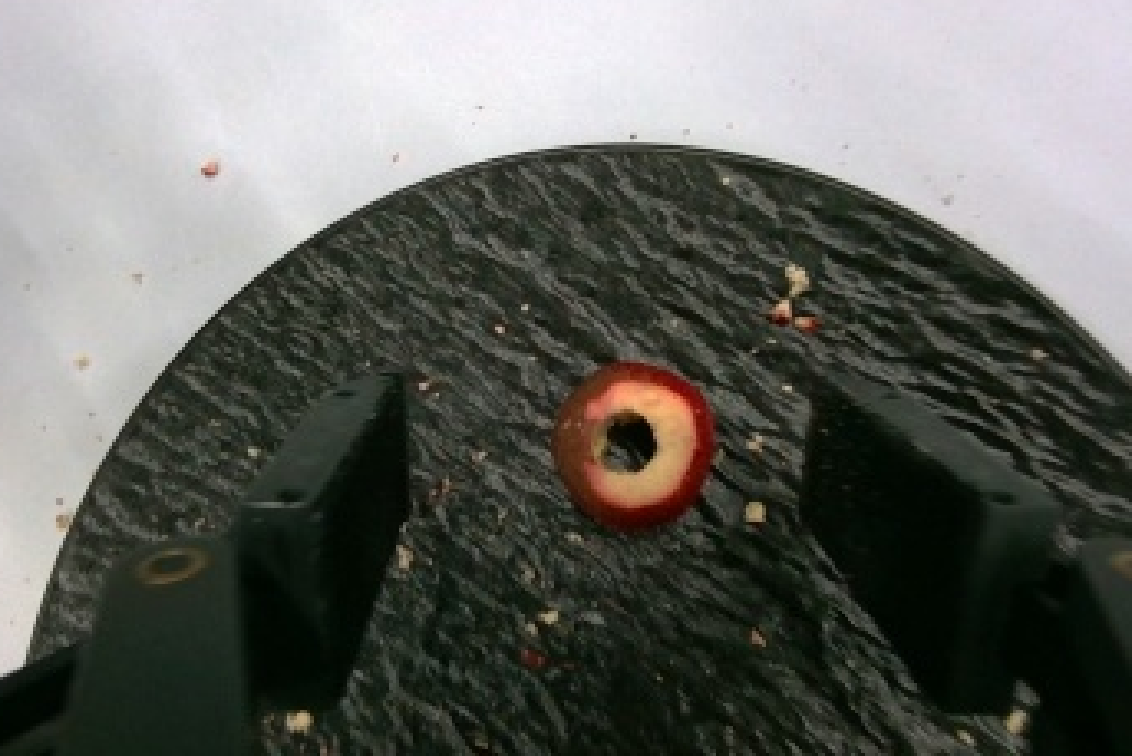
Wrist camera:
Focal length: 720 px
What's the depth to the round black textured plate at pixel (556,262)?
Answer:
142 mm
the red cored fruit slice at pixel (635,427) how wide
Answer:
27 mm
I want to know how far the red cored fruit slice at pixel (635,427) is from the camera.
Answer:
124 mm
